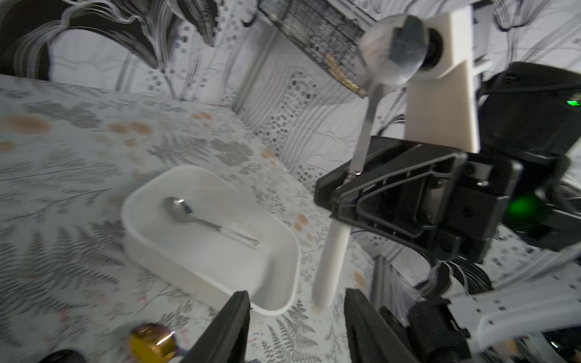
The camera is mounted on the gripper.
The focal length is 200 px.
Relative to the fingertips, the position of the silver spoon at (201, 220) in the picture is higher.
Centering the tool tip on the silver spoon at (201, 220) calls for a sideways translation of 16 cm to the left.
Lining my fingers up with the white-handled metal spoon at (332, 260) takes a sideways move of 2 cm to the right.
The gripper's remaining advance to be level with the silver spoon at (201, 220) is 22 cm.
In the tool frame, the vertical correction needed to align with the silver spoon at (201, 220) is 12 cm down.
